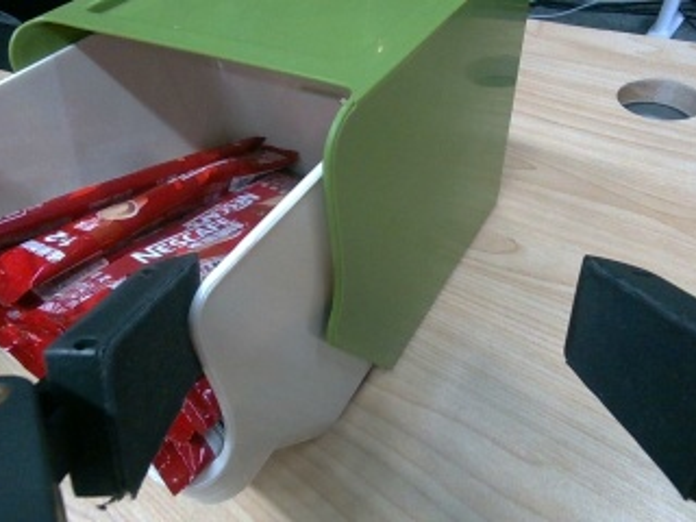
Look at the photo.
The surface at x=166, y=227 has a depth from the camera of 7.1 inches.
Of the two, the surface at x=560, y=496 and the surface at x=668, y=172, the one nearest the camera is the surface at x=560, y=496.
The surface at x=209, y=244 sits 6.8 inches from the camera.
